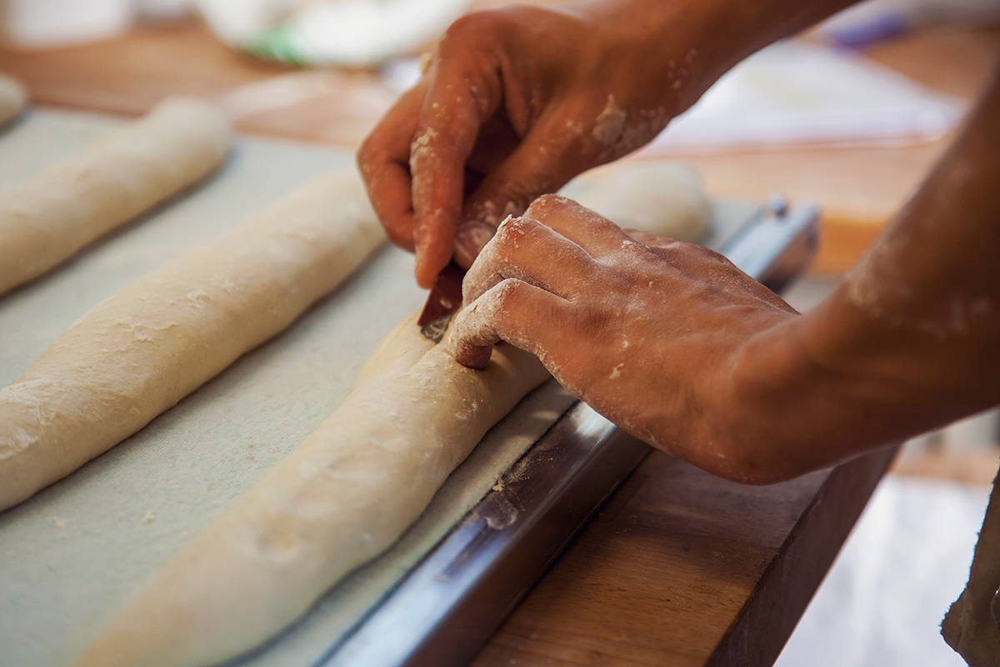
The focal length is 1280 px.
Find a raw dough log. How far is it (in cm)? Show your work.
Pixel: (651, 198)
Edge pixels: (567, 192), (711, 210)
Size in pixels = sqrt((711 - 567)^2 + (210 - 192)^2) = 145 px
Real size ≈ 6.8 cm
Distance = focal length * real size / size in pixels = 1280 * 6.8 / 145 = 60.0 cm
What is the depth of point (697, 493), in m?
0.468
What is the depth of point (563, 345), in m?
0.417
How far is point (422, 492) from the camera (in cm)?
42.6
